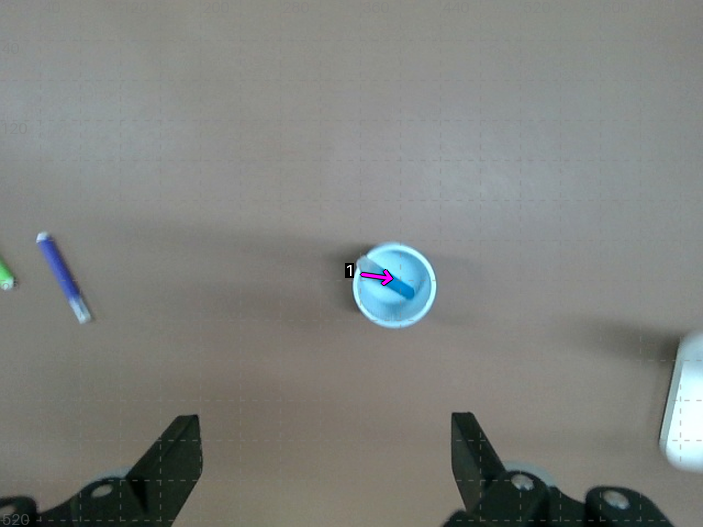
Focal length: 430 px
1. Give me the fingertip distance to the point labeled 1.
about 33 cm
